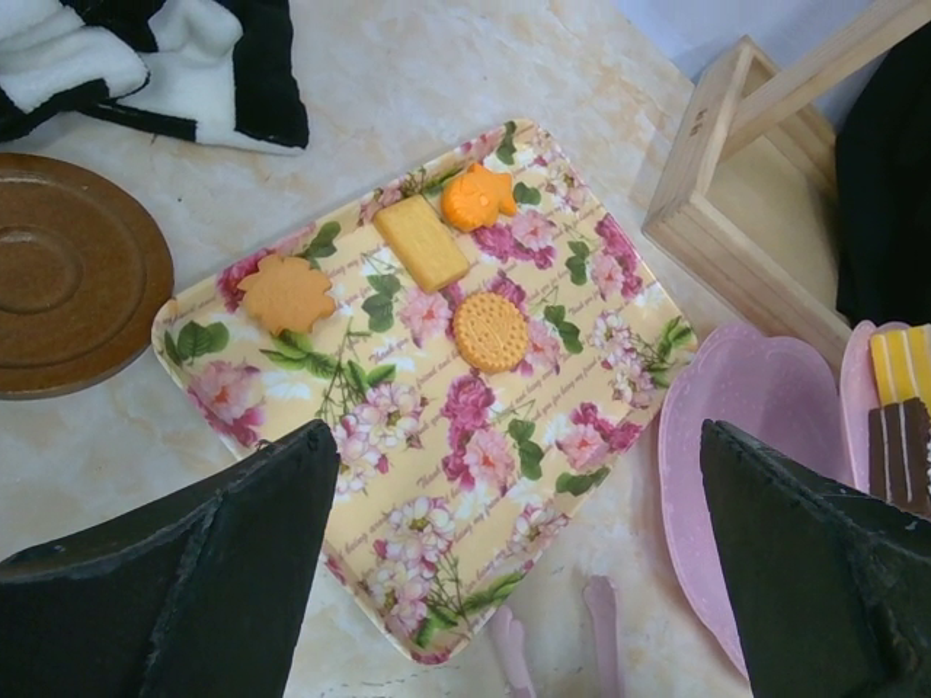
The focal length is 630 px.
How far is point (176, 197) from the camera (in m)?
0.315
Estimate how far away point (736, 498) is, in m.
0.121
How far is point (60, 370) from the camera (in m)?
0.259
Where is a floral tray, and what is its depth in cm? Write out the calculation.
Location: (470, 438)
Edges: (327, 214), (569, 519)
Span in the image = √((569 − 327)² + (519 − 214)²) = 389 px
True span ≈ 21.7 cm
Depth = focal length × true span ÷ span in the image = 630 × 21.7 ÷ 389 = 35.1 cm
